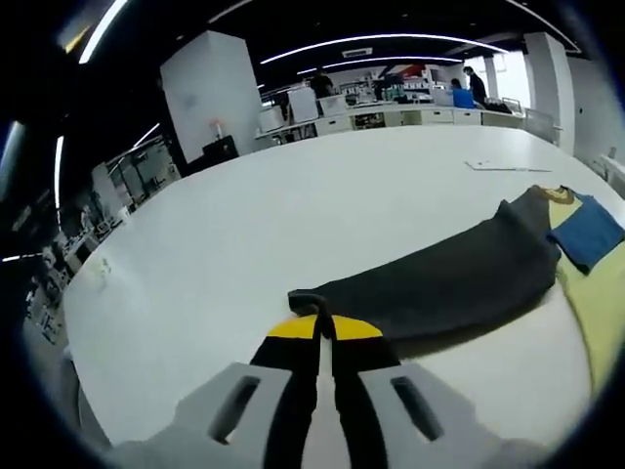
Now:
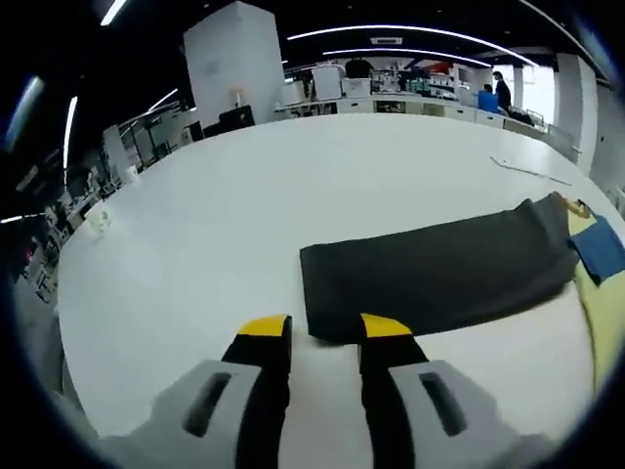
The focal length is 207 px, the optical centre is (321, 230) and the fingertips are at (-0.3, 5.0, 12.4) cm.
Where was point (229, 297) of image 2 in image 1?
[229, 330]
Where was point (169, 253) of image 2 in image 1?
[170, 295]
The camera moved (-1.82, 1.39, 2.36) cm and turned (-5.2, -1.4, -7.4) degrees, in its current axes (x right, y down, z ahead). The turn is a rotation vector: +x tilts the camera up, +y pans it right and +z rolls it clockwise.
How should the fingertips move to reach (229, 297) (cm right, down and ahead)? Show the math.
Match in image 1: (229, 330)
Lens distortion: too large to triangulate
Depth by eye: about 16.5 cm
Right of the camera: about -8.3 cm
Down from the camera: about 6.0 cm
Offset = (right, down, depth) - fingertips = (-8.3, 6.0, 16.5) - (-0.3, 5.0, 12.4) = (-8.0, 1.0, 4.1) cm
Between the fingers? no
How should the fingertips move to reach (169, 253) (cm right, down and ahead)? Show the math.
Match in image 1: (170, 295)
Lens distortion: too large to triangulate
Depth by eye: about 22.7 cm
Right of the camera: about -21.0 cm
Down from the camera: about 3.1 cm
Offset = (right, down, depth) - fingertips = (-21.0, 3.1, 22.7) - (-0.3, 5.0, 12.4) = (-20.7, -1.9, 10.3) cm
Between the fingers? no
